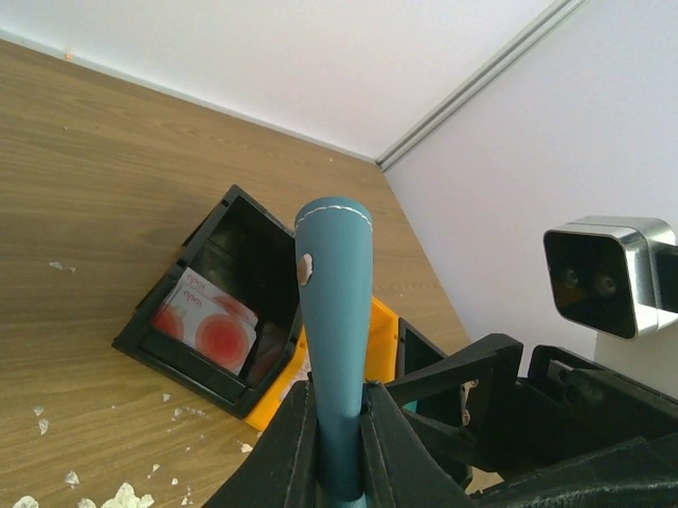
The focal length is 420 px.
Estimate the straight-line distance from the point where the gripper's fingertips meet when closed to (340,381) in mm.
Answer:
20

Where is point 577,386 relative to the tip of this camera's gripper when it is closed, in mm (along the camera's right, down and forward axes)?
(97, 18, 72)

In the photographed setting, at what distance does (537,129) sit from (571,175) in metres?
0.106

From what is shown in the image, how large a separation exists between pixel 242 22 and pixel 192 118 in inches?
5.33

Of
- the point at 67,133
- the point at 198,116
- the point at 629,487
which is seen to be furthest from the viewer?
the point at 198,116

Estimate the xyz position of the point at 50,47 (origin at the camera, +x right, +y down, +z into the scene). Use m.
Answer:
(-0.316, -0.233, 0.452)

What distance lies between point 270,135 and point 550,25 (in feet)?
1.754

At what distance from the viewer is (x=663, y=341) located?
0.151 meters

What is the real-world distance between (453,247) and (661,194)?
346mm

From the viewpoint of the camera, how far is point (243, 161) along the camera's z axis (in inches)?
22.68

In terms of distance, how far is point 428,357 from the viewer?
50.8 centimetres

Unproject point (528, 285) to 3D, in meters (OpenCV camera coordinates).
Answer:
(0.346, 0.048, 0.750)

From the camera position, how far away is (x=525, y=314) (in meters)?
0.750

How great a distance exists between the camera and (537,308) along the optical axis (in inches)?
29.07

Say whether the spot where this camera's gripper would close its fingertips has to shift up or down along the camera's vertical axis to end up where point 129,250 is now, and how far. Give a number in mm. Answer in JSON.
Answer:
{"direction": "up", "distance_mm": 42}

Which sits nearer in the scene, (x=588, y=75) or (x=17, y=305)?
(x=17, y=305)

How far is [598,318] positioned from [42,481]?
0.323 metres

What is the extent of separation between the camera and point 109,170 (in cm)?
41.3

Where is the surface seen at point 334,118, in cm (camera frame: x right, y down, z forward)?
(-0.6, -25.6, 75.6)

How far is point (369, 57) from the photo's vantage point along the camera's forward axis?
65.9cm

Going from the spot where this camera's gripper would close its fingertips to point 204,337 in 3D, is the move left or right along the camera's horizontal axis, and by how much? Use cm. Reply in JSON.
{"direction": "left", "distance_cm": 11.8}

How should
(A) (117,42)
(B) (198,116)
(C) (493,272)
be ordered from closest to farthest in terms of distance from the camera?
(A) (117,42) → (B) (198,116) → (C) (493,272)

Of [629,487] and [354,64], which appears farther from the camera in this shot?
[354,64]

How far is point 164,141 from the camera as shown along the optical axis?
489mm

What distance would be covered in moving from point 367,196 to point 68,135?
50.3cm

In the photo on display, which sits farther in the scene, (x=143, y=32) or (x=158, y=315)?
(x=143, y=32)

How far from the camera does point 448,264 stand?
85.0cm
